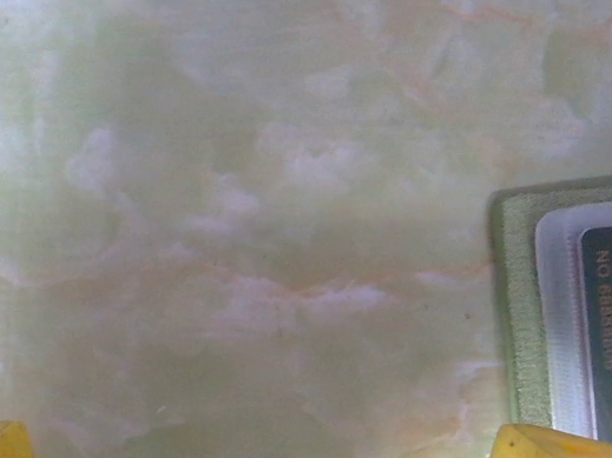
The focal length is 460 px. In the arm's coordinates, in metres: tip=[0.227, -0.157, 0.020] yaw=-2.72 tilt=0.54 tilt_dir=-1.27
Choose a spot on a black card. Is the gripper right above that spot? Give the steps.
Black card: at (606, 245)
Spot straight below the gripper: (257, 406)
Error right in the image: about 0.075 m
Error up in the image: about 0.038 m
Image right, in the arm's axes = (cos(yaw), sin(yaw)) = (cos(-2.72), sin(-2.72)) = (-0.912, -0.409)
Image up, in the arm's axes = (-sin(yaw), cos(yaw)) = (0.409, -0.912)
Move = error right * image right + error up * image up = 0.075 * (-0.912, -0.409) + 0.038 * (0.409, -0.912) = (-0.053, -0.065) m
Target = tip + move = (0.227, -0.157) + (-0.053, -0.065) = (0.174, -0.222) m
Distance to move = sqrt((-0.053)^2 + (-0.065)^2) = 0.084 m
Lined up (within 0.02 m)? 0.084 >= 0.02, so no
